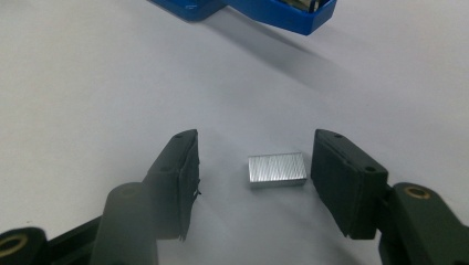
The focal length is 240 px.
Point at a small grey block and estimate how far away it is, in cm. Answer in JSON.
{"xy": [275, 169], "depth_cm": 10.5}
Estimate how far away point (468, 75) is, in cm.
13.1
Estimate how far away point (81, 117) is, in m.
0.133
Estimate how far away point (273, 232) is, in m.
0.097
